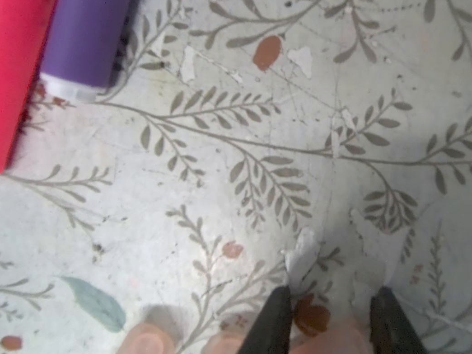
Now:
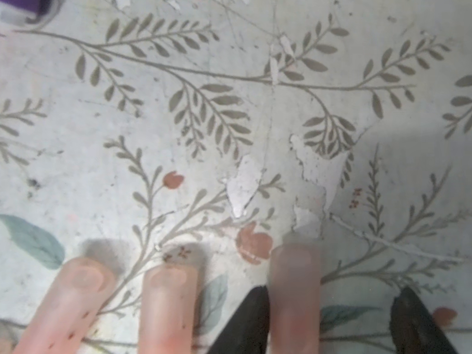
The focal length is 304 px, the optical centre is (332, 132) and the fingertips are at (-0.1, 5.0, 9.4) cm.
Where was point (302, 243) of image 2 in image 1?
[360, 318]
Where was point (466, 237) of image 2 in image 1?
out of view
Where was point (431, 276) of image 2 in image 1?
out of view
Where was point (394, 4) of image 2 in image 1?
[459, 78]
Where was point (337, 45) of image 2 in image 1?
[399, 119]
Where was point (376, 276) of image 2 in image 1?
out of view
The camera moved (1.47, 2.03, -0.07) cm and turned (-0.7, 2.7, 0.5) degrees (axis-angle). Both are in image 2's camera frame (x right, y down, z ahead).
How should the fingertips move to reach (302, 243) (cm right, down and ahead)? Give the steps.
Same point in image 1: (360, 318)
Lens distortion: small
Corrected for the turn = (360, 318) rotated by (0.7, -2.7, -0.5) degrees = (347, 312)
Parallax in y = 312 − 243 = 69 px
Pixels from centre = 312 − 132 = 180 px
Depth = (focal length × move down − pixels from centre × move ahead) ÷ parallax = (304 × 2.03 − 180 × (-0.07)) ÷ 69 = (617.12 − (-12.6)) ÷ 69 = 629.72 ÷ 69 = 9.1 cm
Right of the camera ≈ -0.9 cm
Down from the camera ≈ 3.1 cm
From the fingertips = (right, down, depth) − fingertips = (-0.9, 3.1, 9.1) − (-0.1, 5.0, 9.4) = (-0.8, -1.9, -0.3) cm
Is that point where the fingertips would close? no
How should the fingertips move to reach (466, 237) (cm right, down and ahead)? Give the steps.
Same point in image 1: out of view, so can't triangulate
Depth ≈ 9.7 cm
Right of the camera ≈ 4.3 cm
Down from the camera ≈ 3.2 cm
From the fingertips = (right, down, depth) − fingertips = (4.3, 3.2, 9.7) − (-0.1, 5.0, 9.4) = (4.4, -1.8, 0.3) cm
Is that point where the fingertips would close? maybe
